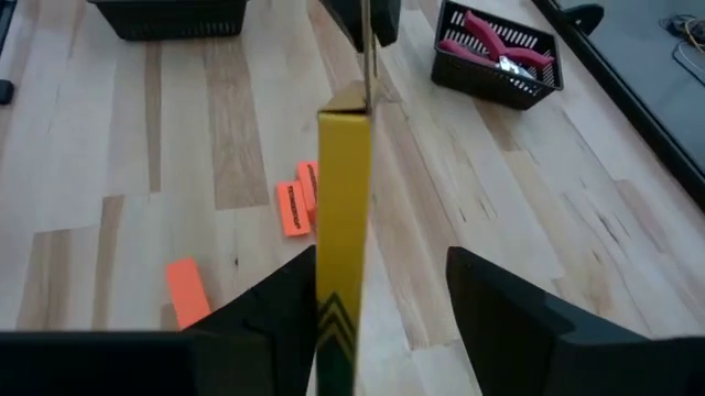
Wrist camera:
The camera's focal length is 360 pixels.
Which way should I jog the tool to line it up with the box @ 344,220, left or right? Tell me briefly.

Relative to my fingers, the box @ 344,220 is on my left.

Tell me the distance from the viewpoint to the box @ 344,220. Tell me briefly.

The distance from the camera to the box @ 344,220 is 0.065 meters.

